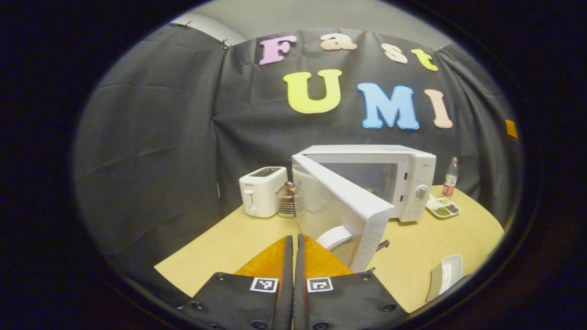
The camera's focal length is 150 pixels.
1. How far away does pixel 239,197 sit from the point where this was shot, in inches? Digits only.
39.1
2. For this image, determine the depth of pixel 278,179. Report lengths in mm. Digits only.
619
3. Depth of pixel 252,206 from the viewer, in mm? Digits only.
558
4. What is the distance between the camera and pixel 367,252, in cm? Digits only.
11.8
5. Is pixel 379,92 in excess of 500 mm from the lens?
Yes
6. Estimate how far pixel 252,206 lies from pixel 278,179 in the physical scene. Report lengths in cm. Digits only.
16.4
